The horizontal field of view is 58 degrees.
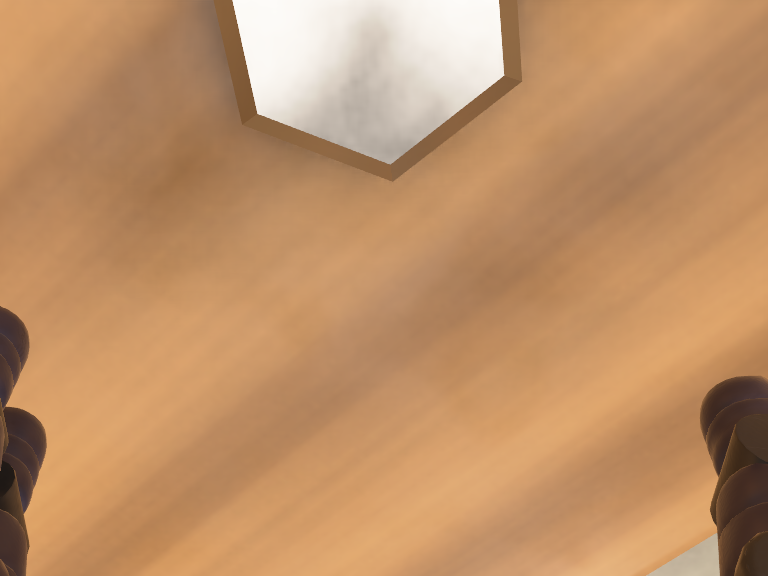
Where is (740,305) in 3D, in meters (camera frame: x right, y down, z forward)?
(0.071, 0.004, 0.140)

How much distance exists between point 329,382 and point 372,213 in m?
0.038

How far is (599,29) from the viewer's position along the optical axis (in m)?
0.117

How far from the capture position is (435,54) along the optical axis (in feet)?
0.344

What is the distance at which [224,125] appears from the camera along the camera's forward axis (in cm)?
12.2

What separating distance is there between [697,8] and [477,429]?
90 mm

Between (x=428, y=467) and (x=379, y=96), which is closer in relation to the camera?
(x=379, y=96)

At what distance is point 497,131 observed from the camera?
0.124 metres

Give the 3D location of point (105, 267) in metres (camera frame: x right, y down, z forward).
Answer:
(-0.053, -0.004, 0.132)

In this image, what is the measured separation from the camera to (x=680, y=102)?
12.3 cm

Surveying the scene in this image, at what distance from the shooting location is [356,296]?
0.137 meters

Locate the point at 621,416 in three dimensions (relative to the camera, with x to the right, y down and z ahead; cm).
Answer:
(5.1, 2.8, 15.0)

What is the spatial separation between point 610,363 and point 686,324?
0.017m

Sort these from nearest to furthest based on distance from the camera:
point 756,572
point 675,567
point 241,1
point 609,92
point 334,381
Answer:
point 756,572, point 241,1, point 609,92, point 334,381, point 675,567

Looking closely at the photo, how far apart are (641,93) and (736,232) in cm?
3.4

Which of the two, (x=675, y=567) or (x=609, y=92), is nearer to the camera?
(x=609, y=92)

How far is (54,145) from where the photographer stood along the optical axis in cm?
12.3

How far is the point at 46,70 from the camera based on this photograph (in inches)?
4.62

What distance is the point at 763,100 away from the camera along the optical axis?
123mm

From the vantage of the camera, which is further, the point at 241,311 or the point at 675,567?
the point at 675,567

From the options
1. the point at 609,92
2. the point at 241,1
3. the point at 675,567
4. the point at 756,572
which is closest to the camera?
the point at 756,572

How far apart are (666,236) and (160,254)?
96 mm
